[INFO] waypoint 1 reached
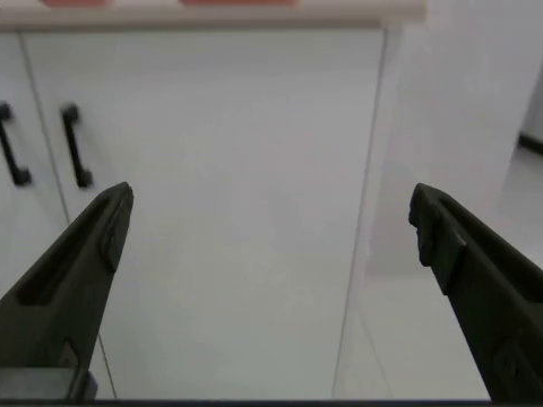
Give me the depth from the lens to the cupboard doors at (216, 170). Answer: ~44.2 centimeters.
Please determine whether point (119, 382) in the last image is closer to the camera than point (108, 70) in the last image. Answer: No.
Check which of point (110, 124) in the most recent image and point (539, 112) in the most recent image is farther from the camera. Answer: Point (539, 112) in the most recent image.
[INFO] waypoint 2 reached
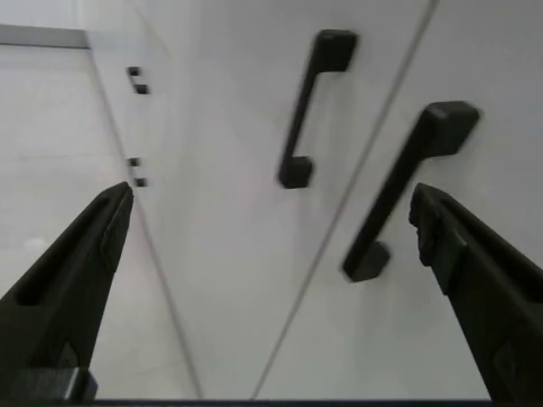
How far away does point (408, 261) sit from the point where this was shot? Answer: ~18.7 centimeters.
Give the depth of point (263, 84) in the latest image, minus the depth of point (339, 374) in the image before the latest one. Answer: -33.1 centimeters.
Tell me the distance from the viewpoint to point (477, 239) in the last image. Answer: ~9.6 centimeters.
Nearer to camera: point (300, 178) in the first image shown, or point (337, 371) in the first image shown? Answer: Point (300, 178) in the first image shown.
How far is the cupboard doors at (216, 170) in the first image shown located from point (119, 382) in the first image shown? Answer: ~45.1 centimeters.
